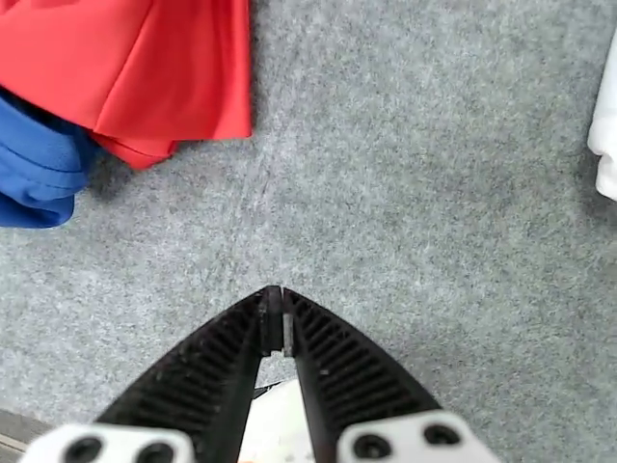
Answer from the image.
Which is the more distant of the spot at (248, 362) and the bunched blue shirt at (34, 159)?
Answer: That's the bunched blue shirt at (34, 159).
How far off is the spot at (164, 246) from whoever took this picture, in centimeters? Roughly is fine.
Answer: Around 24 centimeters.
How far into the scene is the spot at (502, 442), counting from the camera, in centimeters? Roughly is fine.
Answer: 26 centimeters.
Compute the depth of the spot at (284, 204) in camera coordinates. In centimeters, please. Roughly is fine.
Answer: Looks like 23 centimeters.
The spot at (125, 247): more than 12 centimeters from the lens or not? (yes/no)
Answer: yes
